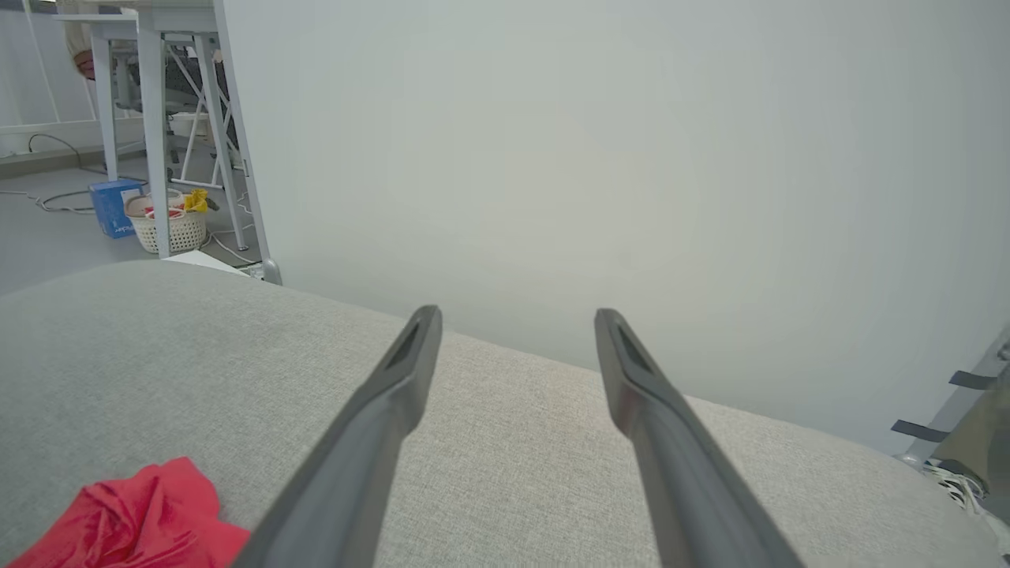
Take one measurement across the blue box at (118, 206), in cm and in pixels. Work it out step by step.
True size ~ 22.2 cm
Edges: (114, 181), (123, 236)
Apparent size = sqrt((123 - 114)**2 + (236 - 181)**2) = 56 px
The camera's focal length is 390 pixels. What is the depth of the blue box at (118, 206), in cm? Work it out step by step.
Depth = focal length * true size / apparent size = 390 * 22.2 / 56 = 154.6 cm
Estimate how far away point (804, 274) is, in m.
0.474
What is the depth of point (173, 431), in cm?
29.2
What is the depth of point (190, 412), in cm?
30.9
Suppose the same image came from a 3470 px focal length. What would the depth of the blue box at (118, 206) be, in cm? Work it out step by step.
Depth = focal length * true size / apparent size = 3470 * 22.2 / 56 = 1375.6 cm
